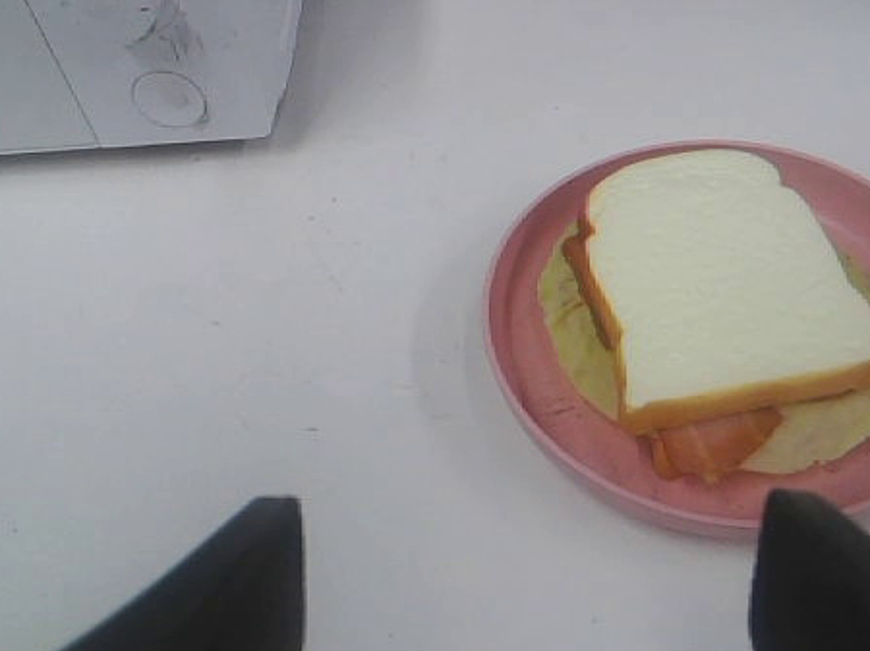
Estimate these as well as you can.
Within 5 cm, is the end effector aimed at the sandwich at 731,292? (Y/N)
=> N
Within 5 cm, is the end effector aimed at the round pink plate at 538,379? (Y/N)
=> N
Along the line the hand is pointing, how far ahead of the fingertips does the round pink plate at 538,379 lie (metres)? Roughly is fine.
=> 0.28 m
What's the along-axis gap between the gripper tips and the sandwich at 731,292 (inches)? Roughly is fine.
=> 10 in
